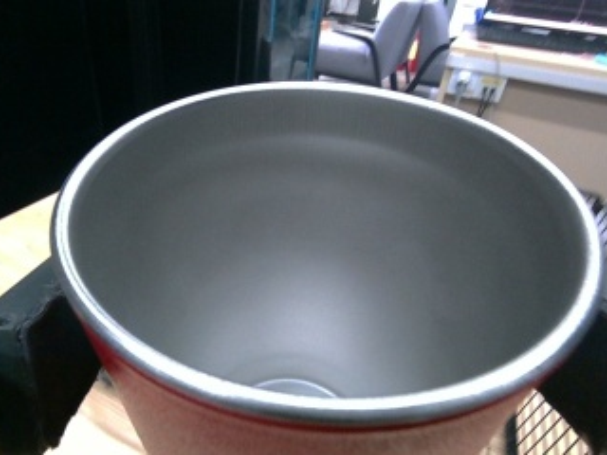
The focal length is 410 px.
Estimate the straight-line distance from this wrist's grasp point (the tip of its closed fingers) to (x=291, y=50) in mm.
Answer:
1808

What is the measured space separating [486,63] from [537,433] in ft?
4.351

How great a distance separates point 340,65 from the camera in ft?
10.743

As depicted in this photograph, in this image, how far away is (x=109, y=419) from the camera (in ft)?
0.936

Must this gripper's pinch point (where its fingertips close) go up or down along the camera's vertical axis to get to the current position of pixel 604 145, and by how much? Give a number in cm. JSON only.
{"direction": "up", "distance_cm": 27.4}

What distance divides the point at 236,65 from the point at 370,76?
2144 millimetres

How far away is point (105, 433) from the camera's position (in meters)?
0.277

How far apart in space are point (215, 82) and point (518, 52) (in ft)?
3.395

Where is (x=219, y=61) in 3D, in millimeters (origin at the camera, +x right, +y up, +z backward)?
(-281, 552, -1347)

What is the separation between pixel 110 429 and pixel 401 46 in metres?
3.585

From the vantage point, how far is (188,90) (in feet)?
4.672

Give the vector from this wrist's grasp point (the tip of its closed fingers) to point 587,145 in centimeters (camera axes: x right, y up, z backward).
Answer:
(92.7, 27.8, -131.9)

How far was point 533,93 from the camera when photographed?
140.2cm

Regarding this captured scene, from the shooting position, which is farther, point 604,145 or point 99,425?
point 604,145

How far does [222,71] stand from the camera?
1360mm

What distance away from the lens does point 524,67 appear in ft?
4.460

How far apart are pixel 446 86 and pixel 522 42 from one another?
1.251ft

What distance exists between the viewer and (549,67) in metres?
1.343

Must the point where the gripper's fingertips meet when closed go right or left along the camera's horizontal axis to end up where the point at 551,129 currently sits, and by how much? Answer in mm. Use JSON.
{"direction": "right", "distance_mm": 821}

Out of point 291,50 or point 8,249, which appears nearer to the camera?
point 8,249

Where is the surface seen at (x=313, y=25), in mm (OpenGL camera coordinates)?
(44, 908, -1857)

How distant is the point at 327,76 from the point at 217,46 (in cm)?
218.4

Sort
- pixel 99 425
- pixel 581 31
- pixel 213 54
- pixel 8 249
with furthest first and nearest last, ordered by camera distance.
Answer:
pixel 581 31, pixel 213 54, pixel 8 249, pixel 99 425

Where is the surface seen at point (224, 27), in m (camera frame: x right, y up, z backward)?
(-0.251, 0.636, -1.287)

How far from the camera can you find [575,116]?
4.593ft

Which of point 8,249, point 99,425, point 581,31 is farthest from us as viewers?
point 581,31

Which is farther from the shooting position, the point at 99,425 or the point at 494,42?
the point at 494,42
